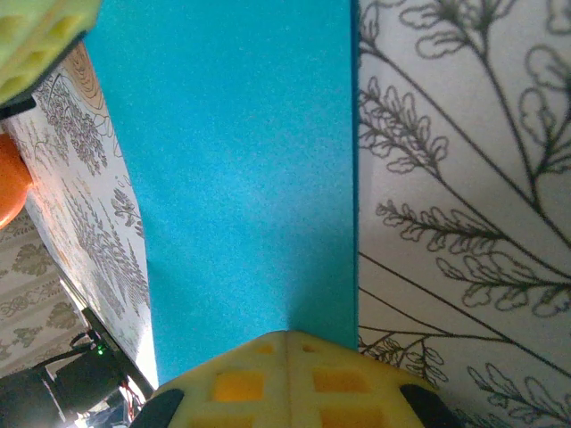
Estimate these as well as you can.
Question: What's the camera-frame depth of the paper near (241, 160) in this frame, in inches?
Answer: Maybe 2.9 inches.

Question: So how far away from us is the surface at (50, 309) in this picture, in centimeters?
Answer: Looks like 68.0 centimeters.

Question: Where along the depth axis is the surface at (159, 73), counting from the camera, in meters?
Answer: Estimated at 0.082 meters.

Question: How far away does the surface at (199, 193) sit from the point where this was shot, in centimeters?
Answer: Roughly 9.3 centimeters.

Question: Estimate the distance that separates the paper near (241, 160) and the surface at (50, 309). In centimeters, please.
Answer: My estimate is 78.7 centimeters.

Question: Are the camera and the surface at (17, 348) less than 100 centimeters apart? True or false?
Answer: true

